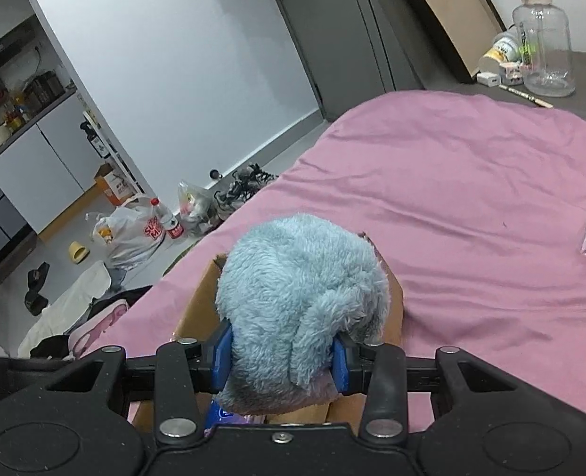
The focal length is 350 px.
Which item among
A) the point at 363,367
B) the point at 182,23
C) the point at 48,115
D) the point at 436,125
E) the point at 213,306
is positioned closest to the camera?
the point at 363,367

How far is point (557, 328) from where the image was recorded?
0.220 metres

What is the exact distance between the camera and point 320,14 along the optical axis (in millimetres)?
1260

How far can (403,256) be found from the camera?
0.350 metres

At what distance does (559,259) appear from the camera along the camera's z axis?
26.7cm

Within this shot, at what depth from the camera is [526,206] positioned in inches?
12.92

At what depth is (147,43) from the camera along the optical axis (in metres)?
1.110

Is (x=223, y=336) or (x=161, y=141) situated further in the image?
(x=161, y=141)

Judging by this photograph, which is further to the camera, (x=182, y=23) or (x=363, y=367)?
(x=182, y=23)

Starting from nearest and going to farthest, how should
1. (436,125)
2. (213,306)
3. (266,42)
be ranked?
(213,306), (436,125), (266,42)

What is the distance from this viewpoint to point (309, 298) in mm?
113

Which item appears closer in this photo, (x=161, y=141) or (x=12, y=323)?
(x=161, y=141)

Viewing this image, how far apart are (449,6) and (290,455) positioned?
91.6 centimetres

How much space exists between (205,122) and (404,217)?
1.202 m

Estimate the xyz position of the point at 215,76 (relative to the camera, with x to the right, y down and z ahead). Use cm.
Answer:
(-32.0, -67.1, 133.4)

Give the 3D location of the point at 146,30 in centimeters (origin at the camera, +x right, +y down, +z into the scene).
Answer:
(-55.1, -79.4, 108.8)

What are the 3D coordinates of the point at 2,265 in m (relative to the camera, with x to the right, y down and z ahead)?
(-2.438, 0.228, 2.214)

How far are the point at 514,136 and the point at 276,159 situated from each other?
1292 mm

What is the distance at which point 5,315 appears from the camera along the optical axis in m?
1.648

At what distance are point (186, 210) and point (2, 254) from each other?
2.272 m

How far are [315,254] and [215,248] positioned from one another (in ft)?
1.268

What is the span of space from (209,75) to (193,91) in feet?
0.326

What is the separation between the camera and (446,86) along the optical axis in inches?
26.04
